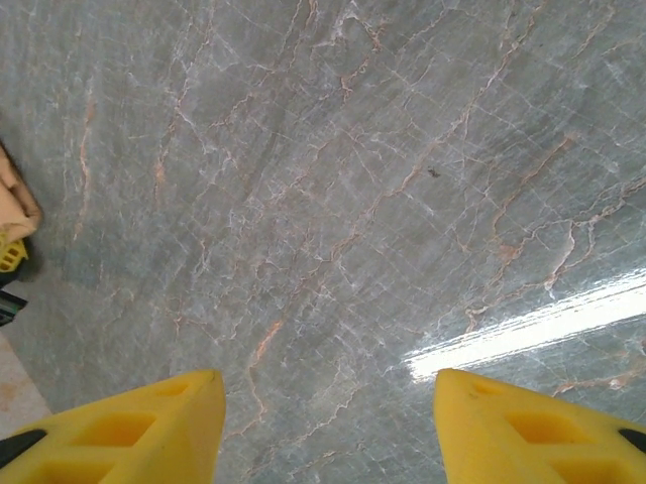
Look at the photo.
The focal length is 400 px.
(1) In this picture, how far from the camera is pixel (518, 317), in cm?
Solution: 23.1 cm.
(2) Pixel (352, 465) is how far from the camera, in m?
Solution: 0.336 m.
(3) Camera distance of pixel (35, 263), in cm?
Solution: 51.3 cm.
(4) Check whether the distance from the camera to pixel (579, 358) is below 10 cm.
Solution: No.
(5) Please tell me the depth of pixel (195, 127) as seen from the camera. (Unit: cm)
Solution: 30.9 cm.
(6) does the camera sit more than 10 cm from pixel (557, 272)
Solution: Yes.
